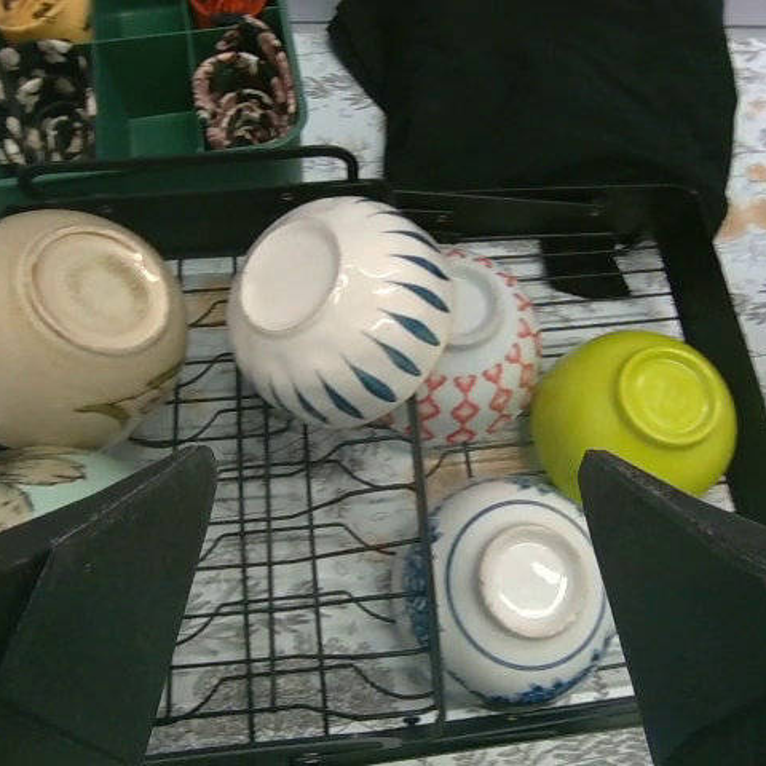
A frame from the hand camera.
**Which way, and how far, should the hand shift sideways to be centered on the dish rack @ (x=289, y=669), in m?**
Left 0.058 m

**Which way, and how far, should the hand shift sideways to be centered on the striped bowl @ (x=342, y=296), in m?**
Left 0.024 m

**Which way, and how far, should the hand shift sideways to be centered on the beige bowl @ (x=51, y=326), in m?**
Left 0.138 m

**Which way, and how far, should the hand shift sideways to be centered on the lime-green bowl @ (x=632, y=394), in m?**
Right 0.113 m

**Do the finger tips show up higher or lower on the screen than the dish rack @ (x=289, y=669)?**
Higher

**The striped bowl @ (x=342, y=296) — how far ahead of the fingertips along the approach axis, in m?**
About 0.110 m

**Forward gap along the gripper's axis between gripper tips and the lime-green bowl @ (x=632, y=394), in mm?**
About 112 mm

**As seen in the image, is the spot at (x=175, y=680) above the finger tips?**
No

